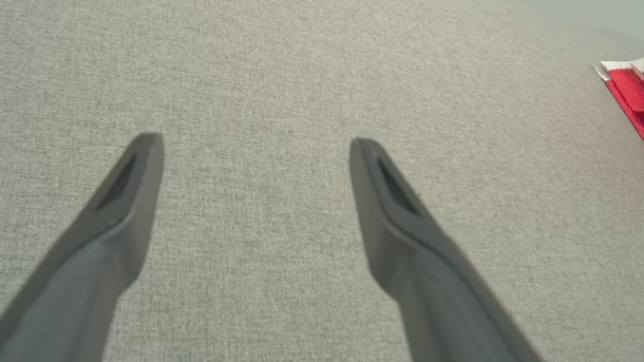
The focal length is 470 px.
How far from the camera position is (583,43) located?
1.708ft

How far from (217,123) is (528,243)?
0.631 feet

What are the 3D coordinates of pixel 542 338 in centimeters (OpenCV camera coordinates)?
(11.2, 8.0, 26.9)

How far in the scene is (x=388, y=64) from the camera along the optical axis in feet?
1.081

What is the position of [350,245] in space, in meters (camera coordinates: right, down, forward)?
(0.014, 0.031, 0.240)

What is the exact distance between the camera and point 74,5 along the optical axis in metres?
0.237

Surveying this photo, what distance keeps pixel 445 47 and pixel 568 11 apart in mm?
707

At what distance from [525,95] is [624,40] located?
29.0 cm

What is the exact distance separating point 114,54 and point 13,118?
65 mm

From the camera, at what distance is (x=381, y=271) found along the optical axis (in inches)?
3.56

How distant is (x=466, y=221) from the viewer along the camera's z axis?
28.2 centimetres

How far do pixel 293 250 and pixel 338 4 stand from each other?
0.697 feet

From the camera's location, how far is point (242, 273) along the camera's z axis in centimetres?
20.8

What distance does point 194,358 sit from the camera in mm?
184

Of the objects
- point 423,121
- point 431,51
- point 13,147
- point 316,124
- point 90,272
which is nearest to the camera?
point 90,272

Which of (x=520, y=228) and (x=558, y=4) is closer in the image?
(x=520, y=228)

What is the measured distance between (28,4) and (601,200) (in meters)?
0.388

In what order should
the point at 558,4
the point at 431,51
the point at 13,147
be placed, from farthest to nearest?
the point at 558,4 → the point at 431,51 → the point at 13,147

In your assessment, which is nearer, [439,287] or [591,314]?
[439,287]

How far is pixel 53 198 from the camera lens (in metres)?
0.183

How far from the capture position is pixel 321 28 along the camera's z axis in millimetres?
321

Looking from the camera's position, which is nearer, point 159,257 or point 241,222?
point 159,257

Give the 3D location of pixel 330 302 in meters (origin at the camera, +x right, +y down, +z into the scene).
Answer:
(0.003, 0.055, 0.222)
